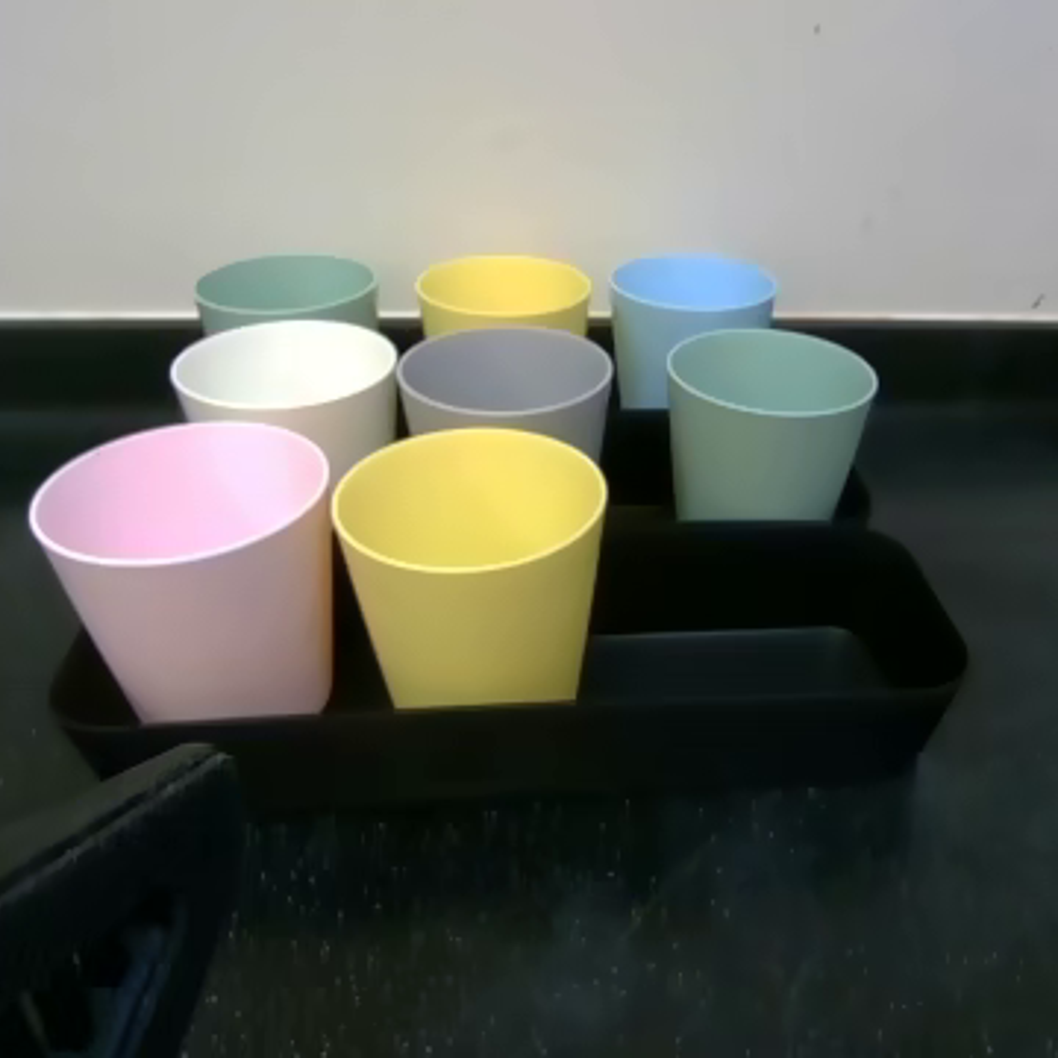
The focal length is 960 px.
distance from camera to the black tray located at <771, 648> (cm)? Roughly 34.1 centimeters
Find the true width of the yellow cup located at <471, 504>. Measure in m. Roughly 0.062 meters
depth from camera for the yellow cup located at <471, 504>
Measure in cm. Roughly 29.7 centimeters
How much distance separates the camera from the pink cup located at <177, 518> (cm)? Roughly 28.5 centimeters
